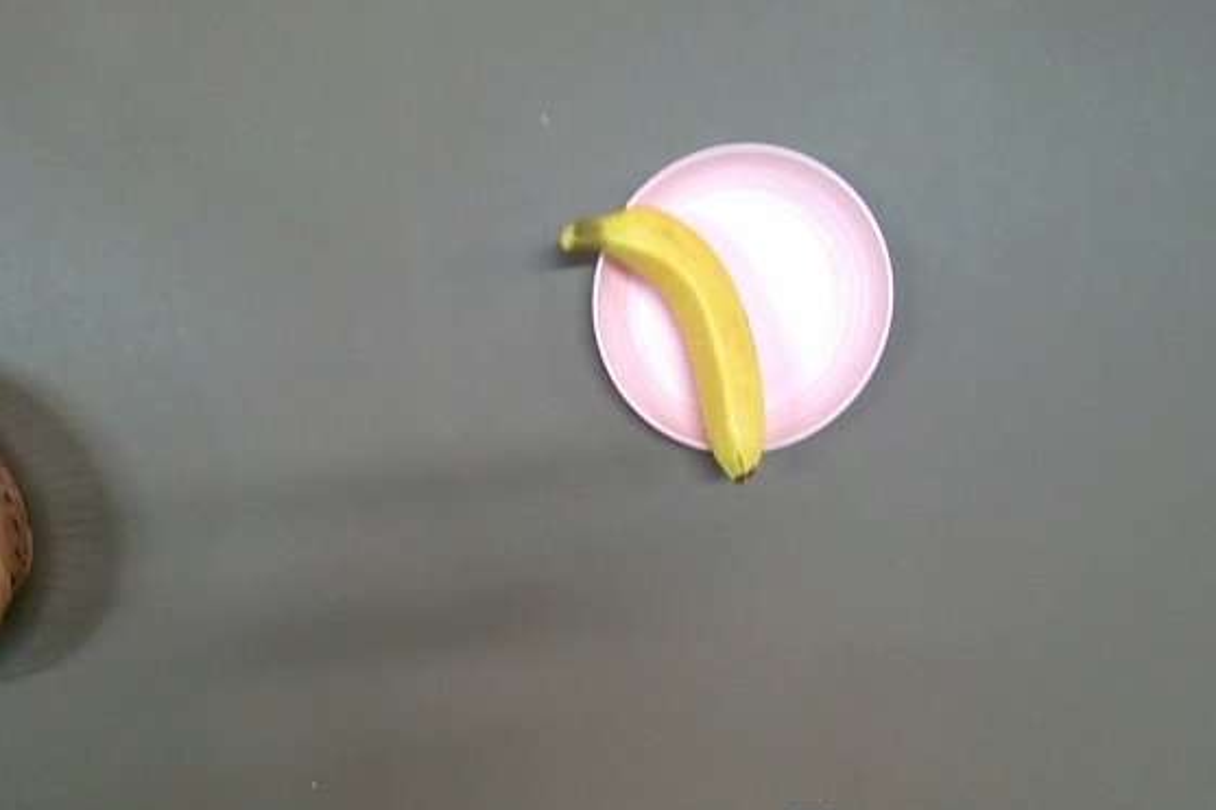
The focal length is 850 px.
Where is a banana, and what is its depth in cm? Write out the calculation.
Position in the image: (642, 236)
Endpoints: (611, 212), (765, 424)
Span in the image = √((765 - 611)² + (424 - 212)²) = 262 px
Actual span ≈ 17.1 cm
Distance from the camera = focal length × actual span / span in the image = 850 × 17.1 / 262 = 55.5 cm
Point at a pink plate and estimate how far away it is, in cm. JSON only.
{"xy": [802, 247], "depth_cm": 56.1}
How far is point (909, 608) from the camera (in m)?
0.63
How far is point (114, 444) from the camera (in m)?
0.62
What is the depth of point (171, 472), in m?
0.62
